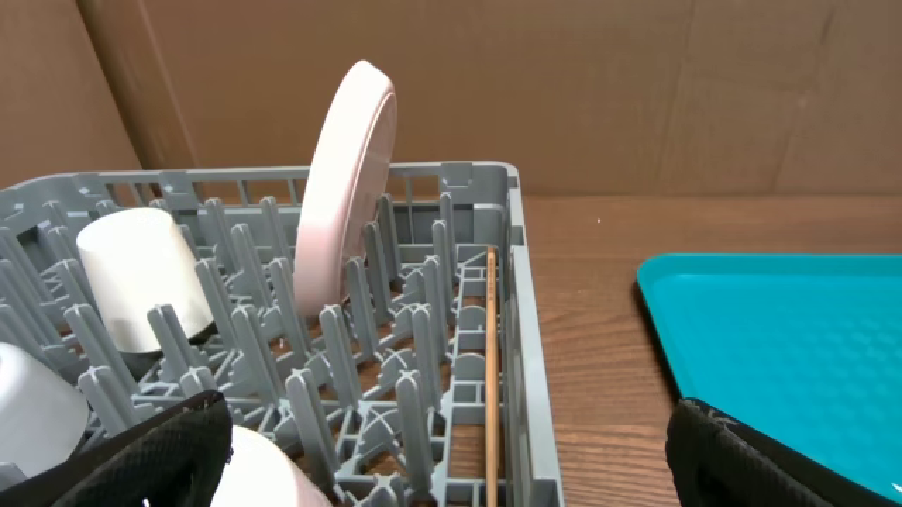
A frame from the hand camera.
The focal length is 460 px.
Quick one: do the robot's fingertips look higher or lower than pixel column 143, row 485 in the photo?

higher

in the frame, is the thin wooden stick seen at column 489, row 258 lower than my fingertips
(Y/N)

N

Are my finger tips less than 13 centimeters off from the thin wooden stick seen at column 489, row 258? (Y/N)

N

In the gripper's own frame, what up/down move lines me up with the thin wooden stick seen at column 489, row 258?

down: 11.6 centimeters

